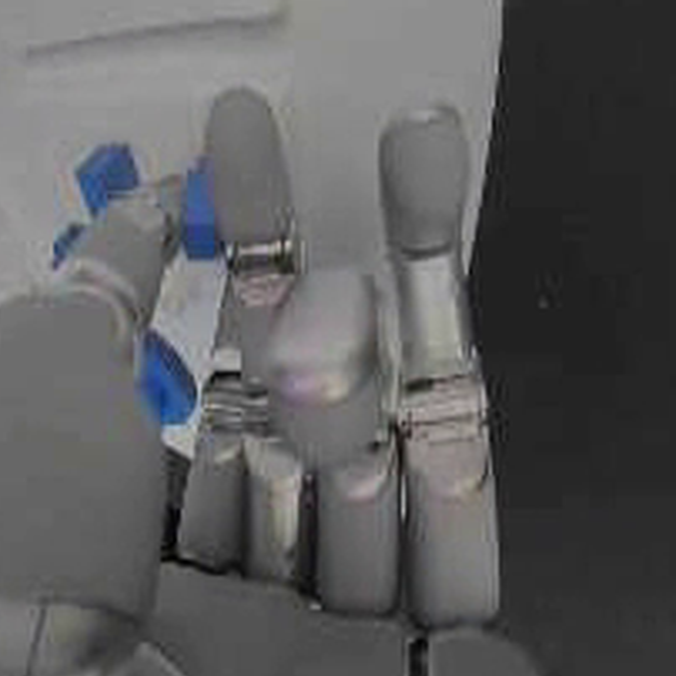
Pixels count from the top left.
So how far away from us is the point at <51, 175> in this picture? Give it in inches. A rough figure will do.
6 in
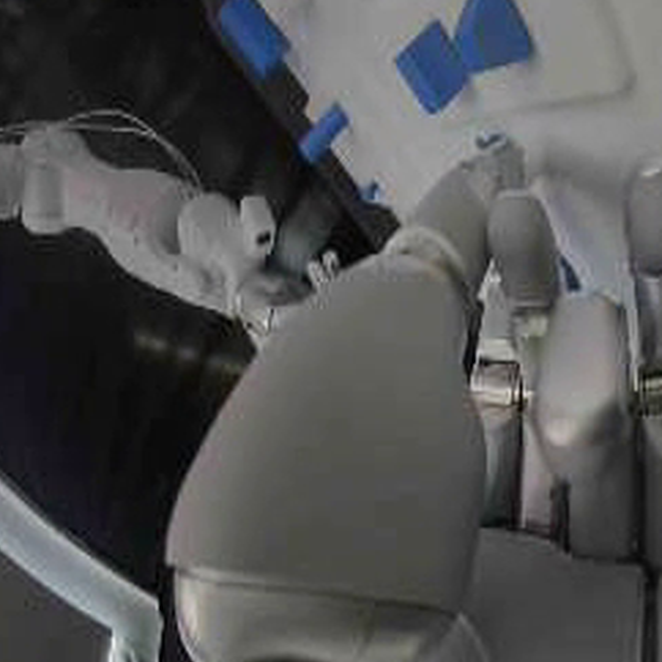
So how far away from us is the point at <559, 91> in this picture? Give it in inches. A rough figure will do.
3 in
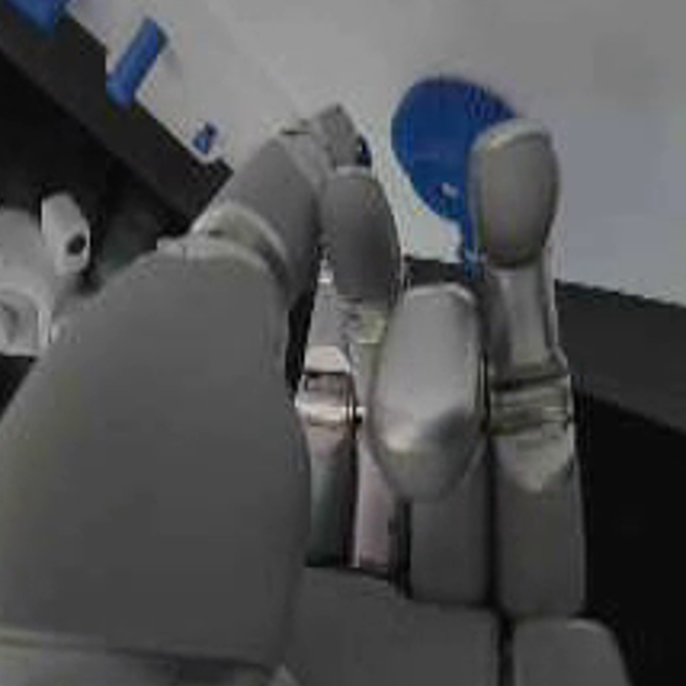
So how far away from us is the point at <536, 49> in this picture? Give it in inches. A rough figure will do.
4 in
